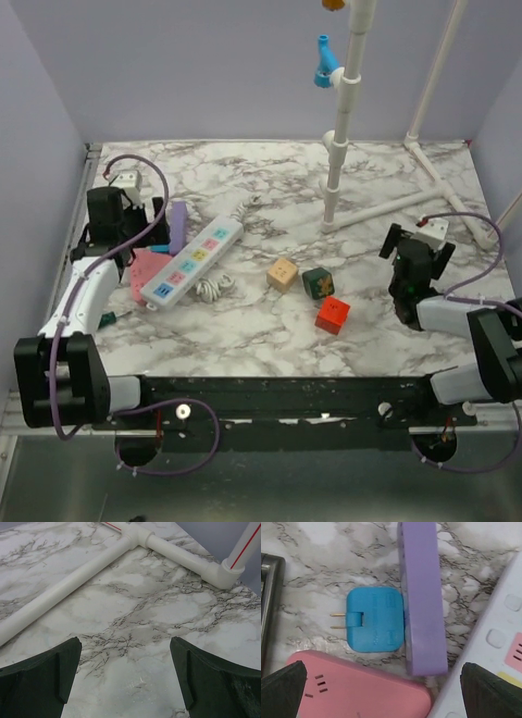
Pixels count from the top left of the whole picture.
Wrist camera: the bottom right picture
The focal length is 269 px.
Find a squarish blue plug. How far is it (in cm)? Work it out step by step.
Location: (374, 621)
Edges: (373, 587), (375, 652)
Span in the image = sqrt((375 - 373)^2 + (652 - 587)^2) = 65 px
True span: about 6.4 cm
Depth = focal length * true span / span in the image = 269 * 6.4 / 65 = 26.5 cm
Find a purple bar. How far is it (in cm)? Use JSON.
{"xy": [420, 586], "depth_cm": 23.8}
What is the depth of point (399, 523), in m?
0.255
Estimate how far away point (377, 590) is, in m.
0.267
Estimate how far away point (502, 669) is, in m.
0.229
